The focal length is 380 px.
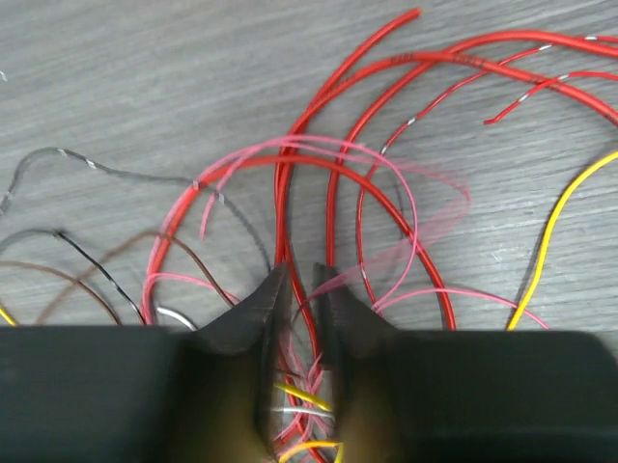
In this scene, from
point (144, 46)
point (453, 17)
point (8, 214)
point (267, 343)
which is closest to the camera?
point (267, 343)

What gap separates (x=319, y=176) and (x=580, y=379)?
131 millimetres

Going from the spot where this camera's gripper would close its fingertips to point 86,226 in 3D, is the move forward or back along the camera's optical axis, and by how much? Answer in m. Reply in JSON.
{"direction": "forward", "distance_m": 0.031}

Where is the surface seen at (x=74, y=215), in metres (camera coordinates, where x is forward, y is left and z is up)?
(0.181, 0.114, 0.007)

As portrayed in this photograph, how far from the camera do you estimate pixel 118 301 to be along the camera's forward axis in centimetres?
18.1

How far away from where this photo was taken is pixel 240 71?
0.157 metres

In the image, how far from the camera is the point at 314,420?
6.48 inches

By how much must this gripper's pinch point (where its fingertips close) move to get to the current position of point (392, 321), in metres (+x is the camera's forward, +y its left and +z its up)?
(0.007, -0.037, -0.020)

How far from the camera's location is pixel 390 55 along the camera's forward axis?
0.145 m

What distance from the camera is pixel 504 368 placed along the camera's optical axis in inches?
1.26

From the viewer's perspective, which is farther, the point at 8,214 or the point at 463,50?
the point at 8,214

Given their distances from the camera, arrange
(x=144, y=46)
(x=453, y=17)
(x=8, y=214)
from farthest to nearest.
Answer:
(x=8, y=214), (x=144, y=46), (x=453, y=17)

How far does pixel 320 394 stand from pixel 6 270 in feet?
0.561

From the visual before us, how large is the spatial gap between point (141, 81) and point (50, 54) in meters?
0.049

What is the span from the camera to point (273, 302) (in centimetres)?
10.2

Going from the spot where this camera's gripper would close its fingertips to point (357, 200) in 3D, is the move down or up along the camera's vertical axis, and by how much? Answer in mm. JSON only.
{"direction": "up", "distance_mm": 30}

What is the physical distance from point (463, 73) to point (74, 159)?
175 millimetres

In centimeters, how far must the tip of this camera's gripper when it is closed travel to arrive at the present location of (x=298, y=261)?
1.3

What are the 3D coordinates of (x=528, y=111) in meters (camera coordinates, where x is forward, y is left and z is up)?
(0.138, -0.081, 0.044)

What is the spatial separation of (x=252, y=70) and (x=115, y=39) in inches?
2.62

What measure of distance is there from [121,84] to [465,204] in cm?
15.7

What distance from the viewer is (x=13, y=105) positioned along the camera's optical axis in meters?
0.181

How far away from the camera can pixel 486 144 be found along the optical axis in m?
0.142

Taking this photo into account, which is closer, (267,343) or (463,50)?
(267,343)

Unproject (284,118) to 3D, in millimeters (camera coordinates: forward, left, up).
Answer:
(156, 11, 47)

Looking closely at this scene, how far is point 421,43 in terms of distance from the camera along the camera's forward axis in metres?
0.143

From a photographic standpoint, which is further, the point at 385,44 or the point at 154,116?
the point at 154,116
